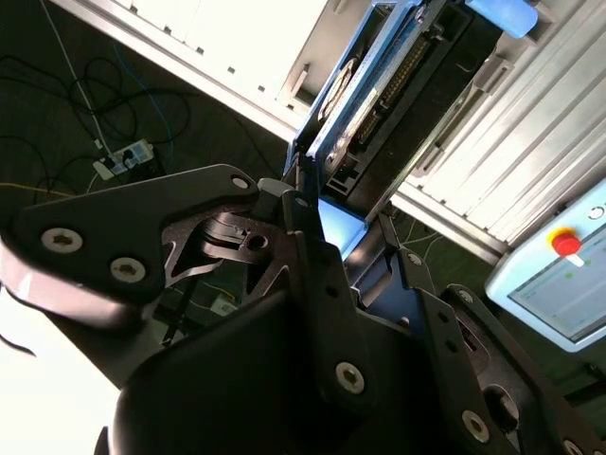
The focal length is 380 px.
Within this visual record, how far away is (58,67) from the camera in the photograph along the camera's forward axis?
3.923ft

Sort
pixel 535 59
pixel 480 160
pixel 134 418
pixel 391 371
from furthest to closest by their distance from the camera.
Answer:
pixel 480 160, pixel 535 59, pixel 391 371, pixel 134 418

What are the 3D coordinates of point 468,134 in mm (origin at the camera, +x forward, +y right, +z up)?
(452, 202, 111)

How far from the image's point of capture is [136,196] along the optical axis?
8.5cm

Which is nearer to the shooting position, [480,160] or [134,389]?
[134,389]

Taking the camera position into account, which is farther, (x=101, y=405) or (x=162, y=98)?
(x=162, y=98)

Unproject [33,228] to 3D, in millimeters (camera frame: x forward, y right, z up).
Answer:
(66, -48, -1)

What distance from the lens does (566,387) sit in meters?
1.936

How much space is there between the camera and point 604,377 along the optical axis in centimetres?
187.7

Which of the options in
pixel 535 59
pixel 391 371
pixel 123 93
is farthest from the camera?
pixel 123 93

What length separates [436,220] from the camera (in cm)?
51.6

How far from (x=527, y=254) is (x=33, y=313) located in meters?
0.553

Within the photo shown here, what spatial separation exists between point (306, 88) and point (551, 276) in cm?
42.0

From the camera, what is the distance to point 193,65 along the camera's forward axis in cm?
42.8

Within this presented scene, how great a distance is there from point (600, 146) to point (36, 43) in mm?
1470

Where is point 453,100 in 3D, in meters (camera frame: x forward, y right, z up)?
(0.125, 0.051, 0.042)

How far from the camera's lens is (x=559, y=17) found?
1.270 ft

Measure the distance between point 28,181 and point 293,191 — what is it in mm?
1643

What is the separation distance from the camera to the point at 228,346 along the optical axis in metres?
0.069

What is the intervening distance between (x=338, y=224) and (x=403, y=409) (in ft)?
0.236

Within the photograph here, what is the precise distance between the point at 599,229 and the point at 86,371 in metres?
0.589

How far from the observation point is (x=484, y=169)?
0.474 metres

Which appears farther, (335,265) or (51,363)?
(335,265)
